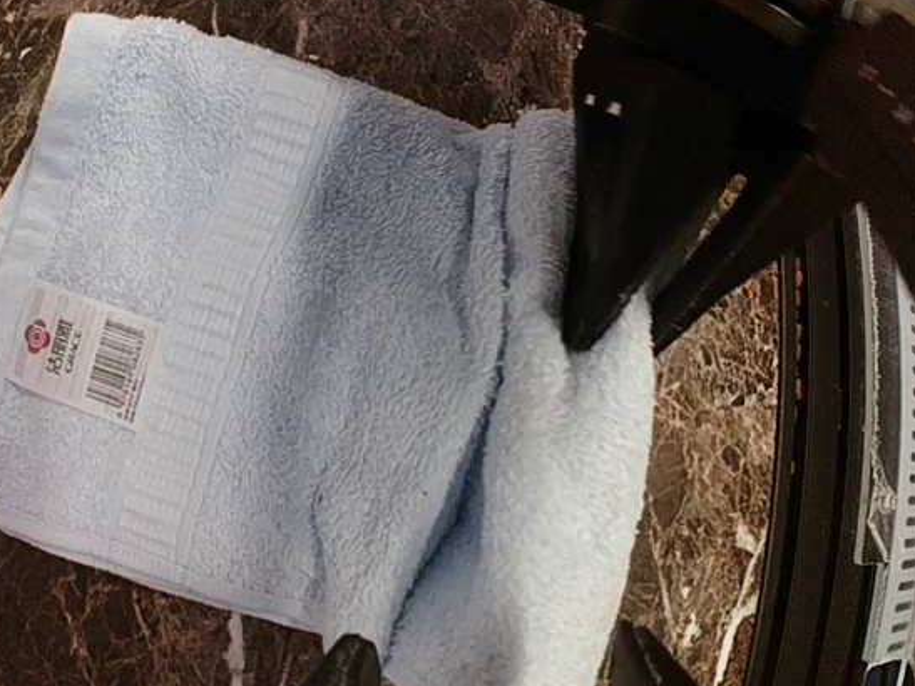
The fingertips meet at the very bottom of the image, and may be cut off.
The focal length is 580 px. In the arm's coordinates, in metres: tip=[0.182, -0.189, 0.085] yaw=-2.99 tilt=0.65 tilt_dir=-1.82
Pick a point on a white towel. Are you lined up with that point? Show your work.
White towel: pixel (368, 447)
Spot straight below the gripper: (451, 607)
Gap right in the image: about -0.017 m
Gap up in the image: about 0.039 m
Image right, in the arm's axes = (cos(yaw), sin(yaw)) = (cos(-2.99), sin(-2.99)) = (-0.989, -0.151)
Image up, in the arm's axes = (-sin(yaw), cos(yaw)) = (0.151, -0.989)
Move = gap right * image right + gap up * image up = -0.017 * (-0.989, -0.151) + 0.039 * (0.151, -0.989) = (0.023, -0.036) m
New position = tip + move = (0.182, -0.189) + (0.023, -0.036) = (0.205, -0.225) m
Distance to move = sqrt(0.023^2 + (-0.036)^2) = 0.043 m
Lined up (within 0.02 m)? 0.043 >= 0.02, so no
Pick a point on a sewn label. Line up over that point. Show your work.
Sewn label: pixel (82, 352)
Spot straight below the gripper: (451, 607)
Gap right in the image: about -0.100 m
Gap up in the image: about 0.062 m
Image right, in the arm's axes = (cos(yaw), sin(yaw)) = (cos(-2.99), sin(-2.99)) = (-0.989, -0.151)
Image up, in the arm's axes = (-sin(yaw), cos(yaw)) = (0.151, -0.989)
Move = gap right * image right + gap up * image up = -0.100 * (-0.989, -0.151) + 0.062 * (0.151, -0.989) = (0.108, -0.046) m
New position = tip + move = (0.182, -0.189) + (0.108, -0.046) = (0.290, -0.235) m
Distance to move = sqrt(0.108^2 + (-0.046)^2) = 0.117 m
Lined up to begin with (within 0.02 m)? 0.117 >= 0.02, so no
